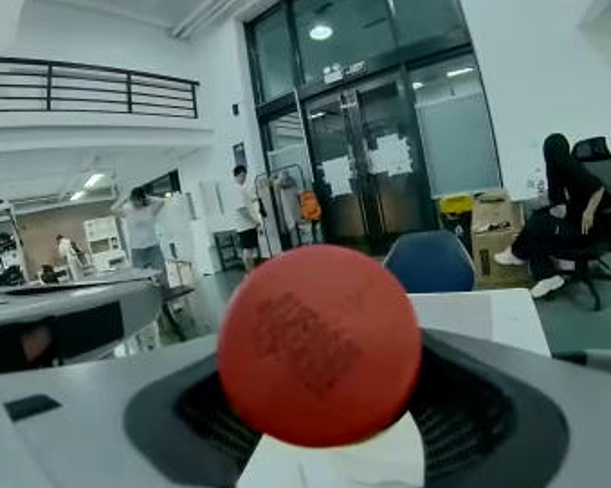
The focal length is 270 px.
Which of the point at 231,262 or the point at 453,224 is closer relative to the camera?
the point at 453,224

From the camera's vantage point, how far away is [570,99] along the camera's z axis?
1.702 metres

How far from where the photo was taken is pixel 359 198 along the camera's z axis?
365.9cm

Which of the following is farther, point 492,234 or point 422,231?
point 422,231

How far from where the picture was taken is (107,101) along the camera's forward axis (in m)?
3.405

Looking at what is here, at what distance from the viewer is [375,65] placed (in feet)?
9.613

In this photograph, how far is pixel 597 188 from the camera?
3.673 ft

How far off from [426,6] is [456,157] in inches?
80.01

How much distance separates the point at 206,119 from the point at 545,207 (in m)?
5.154

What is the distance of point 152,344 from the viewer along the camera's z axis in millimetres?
2223

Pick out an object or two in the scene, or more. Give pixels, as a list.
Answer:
- small bottle (321, 348)

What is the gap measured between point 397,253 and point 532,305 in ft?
2.484

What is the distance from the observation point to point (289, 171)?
3902mm

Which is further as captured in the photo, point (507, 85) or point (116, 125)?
point (116, 125)

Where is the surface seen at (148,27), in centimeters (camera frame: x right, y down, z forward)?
(-297.7, -366.3, 370.0)

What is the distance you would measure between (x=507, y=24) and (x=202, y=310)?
4.766 m

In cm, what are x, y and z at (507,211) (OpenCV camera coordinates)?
(186.7, -24.9, 210.7)

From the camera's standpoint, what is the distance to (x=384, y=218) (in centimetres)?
352.6
